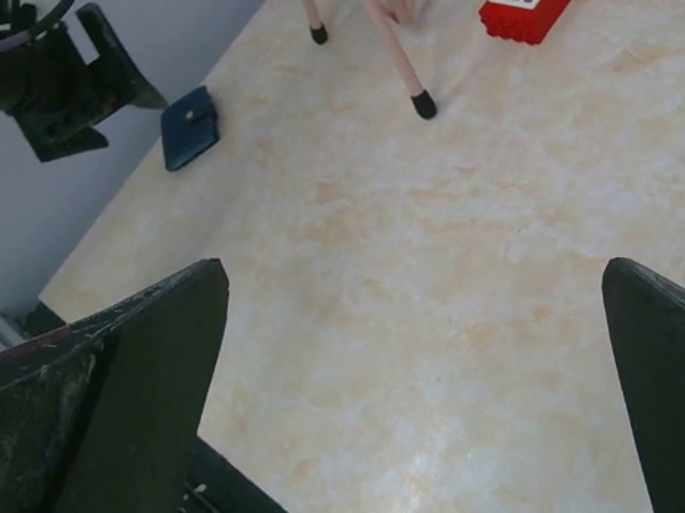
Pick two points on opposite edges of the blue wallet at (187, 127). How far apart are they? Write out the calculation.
Physical size ≈ 7.7 cm
Edges: (163, 144), (214, 110)
Size in the image = √((214 − 163)² + (144 − 110)²) = 61 px
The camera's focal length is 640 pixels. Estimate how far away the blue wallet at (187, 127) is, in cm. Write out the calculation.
Distance from the camera = focal length × physical size ÷ size in the image = 640 × 7.7 ÷ 61 = 80.8 cm
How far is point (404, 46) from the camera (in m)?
0.702
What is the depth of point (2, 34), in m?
0.478
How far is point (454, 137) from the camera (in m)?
0.593
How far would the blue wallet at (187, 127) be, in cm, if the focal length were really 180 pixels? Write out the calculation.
Distance from the camera = focal length × physical size ÷ size in the image = 180 × 7.7 ÷ 61 = 22.7 cm
